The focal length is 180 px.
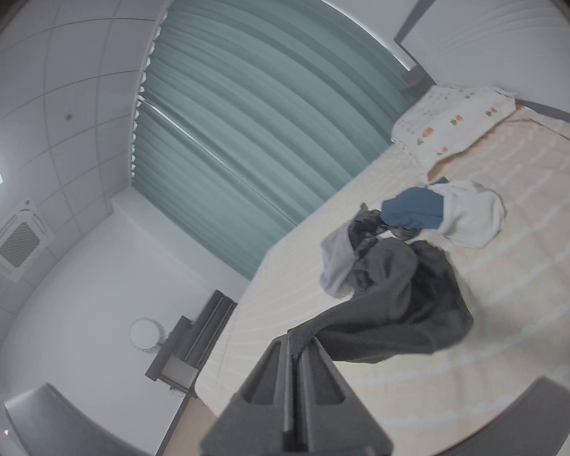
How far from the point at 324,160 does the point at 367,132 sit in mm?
428

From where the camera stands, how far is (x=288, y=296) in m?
0.783

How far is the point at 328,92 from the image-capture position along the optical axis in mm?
1168

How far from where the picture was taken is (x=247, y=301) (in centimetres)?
127.1

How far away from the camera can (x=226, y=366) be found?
748 millimetres

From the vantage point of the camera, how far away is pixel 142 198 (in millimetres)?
2640

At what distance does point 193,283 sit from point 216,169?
6.389ft

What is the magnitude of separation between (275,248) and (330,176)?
84.5 centimetres

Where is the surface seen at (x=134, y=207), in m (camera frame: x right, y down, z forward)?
(-2.542, -0.391, 2.492)

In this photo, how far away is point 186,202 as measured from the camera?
2.383 m

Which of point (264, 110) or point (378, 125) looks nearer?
point (378, 125)

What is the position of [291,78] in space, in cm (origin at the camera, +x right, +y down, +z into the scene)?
(4.0, -116.6, 117.6)

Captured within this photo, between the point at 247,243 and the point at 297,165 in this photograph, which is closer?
the point at 297,165

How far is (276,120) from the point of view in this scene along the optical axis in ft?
4.627

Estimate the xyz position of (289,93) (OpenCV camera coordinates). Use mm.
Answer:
(32, -1071, 1249)

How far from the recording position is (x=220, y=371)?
0.758 metres

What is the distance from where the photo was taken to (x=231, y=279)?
291.8 cm

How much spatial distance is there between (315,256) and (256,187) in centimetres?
126.8

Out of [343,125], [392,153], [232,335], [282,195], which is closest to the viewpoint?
[392,153]

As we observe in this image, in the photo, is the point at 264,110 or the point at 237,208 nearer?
the point at 264,110

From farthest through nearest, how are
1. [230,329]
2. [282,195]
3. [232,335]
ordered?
1. [282,195]
2. [230,329]
3. [232,335]

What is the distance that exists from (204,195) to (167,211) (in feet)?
3.409

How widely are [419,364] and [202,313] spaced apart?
281.2 cm
